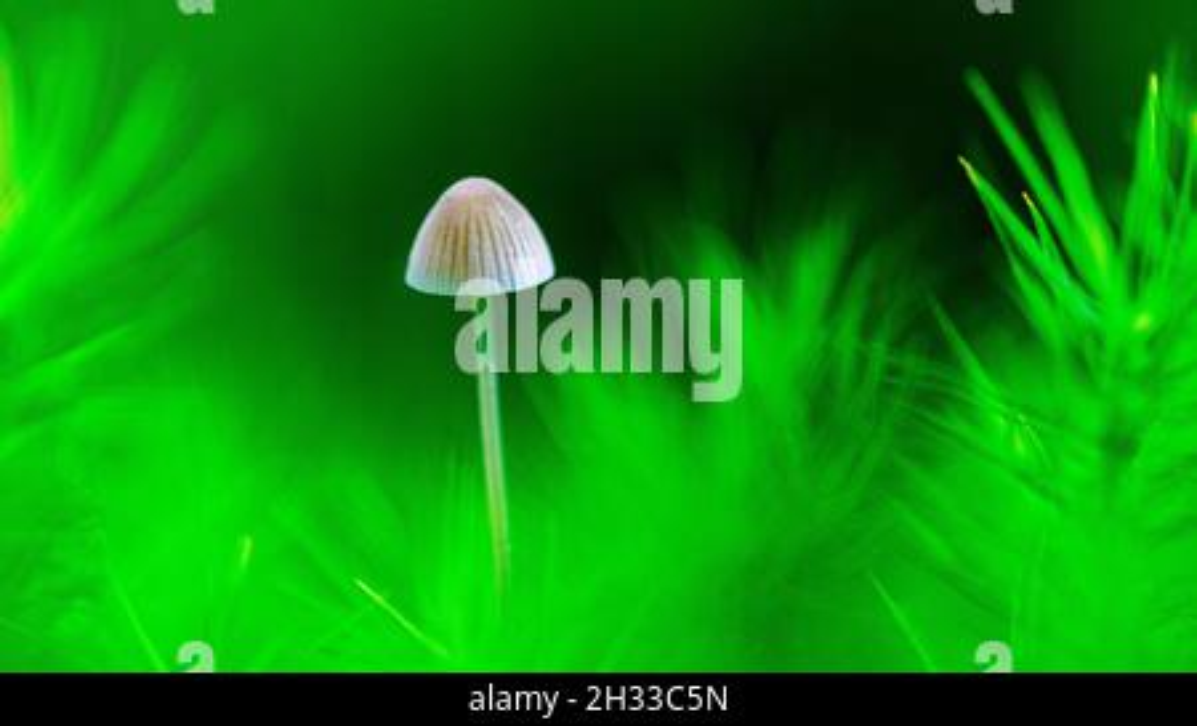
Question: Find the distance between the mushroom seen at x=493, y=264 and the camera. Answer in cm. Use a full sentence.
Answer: Measured from the camera, the mushroom seen at x=493, y=264 is 18.3 centimetres away.

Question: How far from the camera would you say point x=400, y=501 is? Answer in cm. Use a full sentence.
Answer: From the lens, point x=400, y=501 is about 19.8 centimetres away.

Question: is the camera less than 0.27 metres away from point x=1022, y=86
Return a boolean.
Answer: True

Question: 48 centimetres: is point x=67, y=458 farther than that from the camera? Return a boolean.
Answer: False

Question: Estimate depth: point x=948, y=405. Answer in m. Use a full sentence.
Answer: The estimated depth of point x=948, y=405 from the camera is 0.195 metres.

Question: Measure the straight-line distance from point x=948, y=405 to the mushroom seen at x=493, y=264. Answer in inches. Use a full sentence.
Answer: Point x=948, y=405 and the mushroom seen at x=493, y=264 sit about 1.9 inches from each other.

